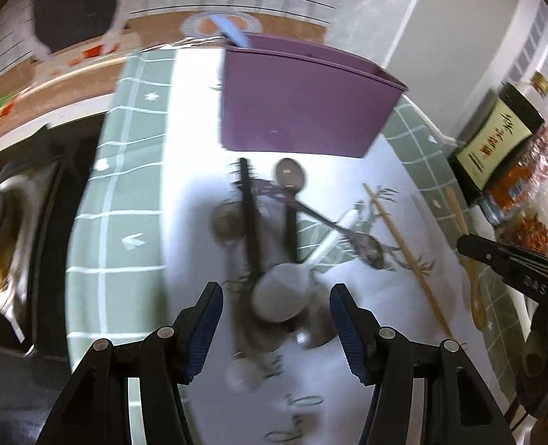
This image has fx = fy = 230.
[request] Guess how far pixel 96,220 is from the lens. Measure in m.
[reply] around 0.147 m
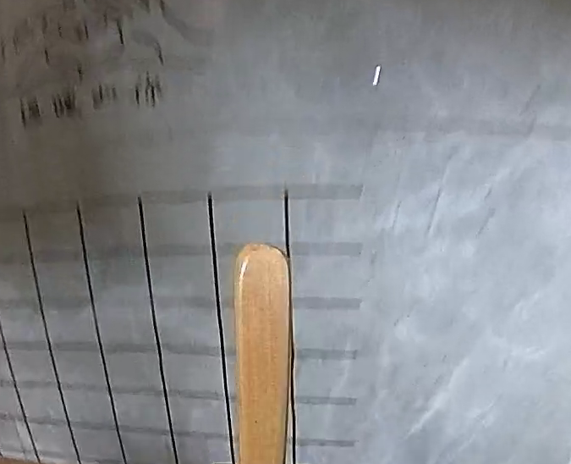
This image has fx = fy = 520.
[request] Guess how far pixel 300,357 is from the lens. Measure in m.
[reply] around 0.291 m
